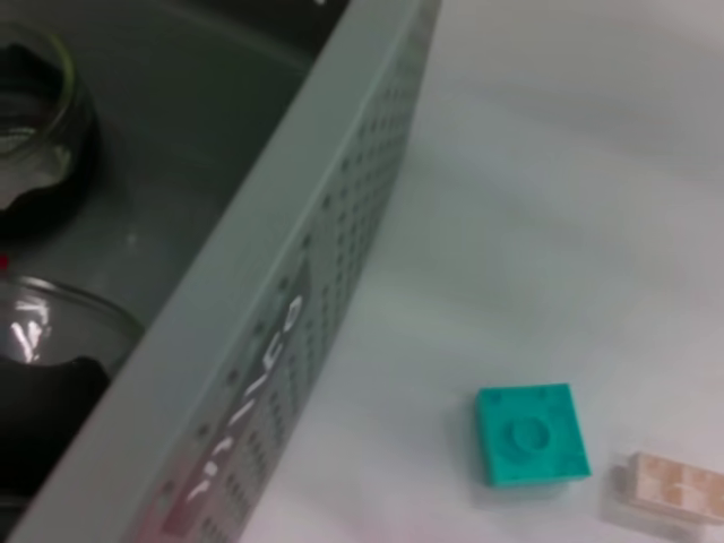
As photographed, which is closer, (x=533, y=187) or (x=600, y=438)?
(x=600, y=438)

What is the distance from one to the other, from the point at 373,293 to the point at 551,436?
8.0 centimetres

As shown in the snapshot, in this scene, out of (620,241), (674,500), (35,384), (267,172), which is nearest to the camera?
(267,172)

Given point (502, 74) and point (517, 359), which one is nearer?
point (517, 359)

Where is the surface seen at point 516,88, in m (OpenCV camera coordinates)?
(0.072, -0.083, 0.308)

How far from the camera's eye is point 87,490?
2.93 inches

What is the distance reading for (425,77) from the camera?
0.307m

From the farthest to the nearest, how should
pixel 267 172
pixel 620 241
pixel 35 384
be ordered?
pixel 620 241 → pixel 35 384 → pixel 267 172

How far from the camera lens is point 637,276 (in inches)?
10.70

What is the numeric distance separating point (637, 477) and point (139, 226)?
0.645ft

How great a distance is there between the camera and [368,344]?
251 mm

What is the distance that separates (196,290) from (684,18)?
332 mm

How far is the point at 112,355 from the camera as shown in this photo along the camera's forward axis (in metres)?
0.181

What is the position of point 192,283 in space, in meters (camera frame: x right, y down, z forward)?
(-0.020, 0.001, 0.087)

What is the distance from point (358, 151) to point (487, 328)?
0.127 metres

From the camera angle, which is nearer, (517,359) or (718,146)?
(517,359)

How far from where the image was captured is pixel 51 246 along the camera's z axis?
257mm

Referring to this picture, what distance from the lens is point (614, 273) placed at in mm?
272

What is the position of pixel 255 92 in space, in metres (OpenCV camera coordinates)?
(-0.042, -0.078, 0.295)

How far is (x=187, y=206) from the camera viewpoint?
0.883ft

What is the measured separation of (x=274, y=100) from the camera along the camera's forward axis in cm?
29.4

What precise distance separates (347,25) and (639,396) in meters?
0.194

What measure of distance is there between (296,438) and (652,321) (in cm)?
14.1
